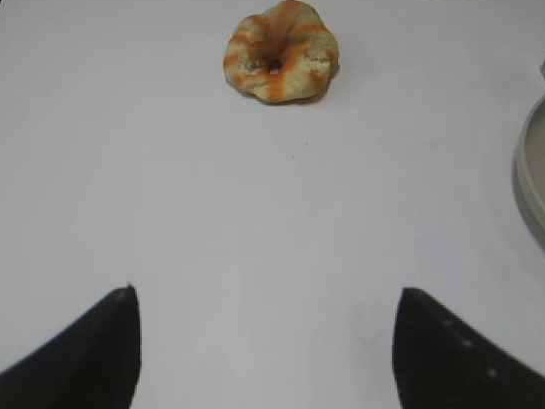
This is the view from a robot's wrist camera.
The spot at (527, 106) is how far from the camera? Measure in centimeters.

44cm

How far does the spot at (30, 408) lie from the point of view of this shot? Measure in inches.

3in

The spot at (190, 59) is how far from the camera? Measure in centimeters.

47cm

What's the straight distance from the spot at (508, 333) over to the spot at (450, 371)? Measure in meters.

0.27m

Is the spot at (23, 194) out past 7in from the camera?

yes

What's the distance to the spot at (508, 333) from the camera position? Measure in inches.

13in

